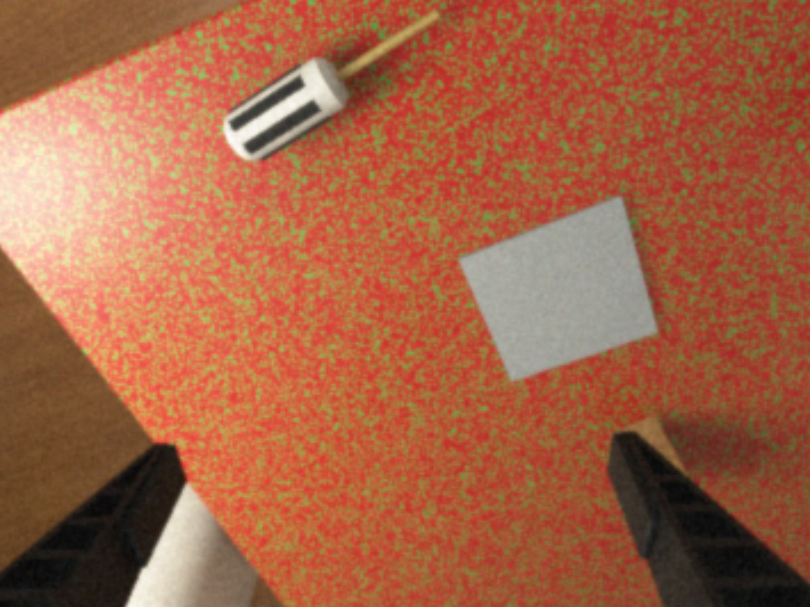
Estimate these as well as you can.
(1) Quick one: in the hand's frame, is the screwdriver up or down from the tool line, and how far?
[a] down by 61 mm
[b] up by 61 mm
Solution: [b]
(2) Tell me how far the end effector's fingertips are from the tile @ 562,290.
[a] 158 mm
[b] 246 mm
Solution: [a]
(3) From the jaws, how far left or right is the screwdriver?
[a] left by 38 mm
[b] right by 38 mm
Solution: [a]
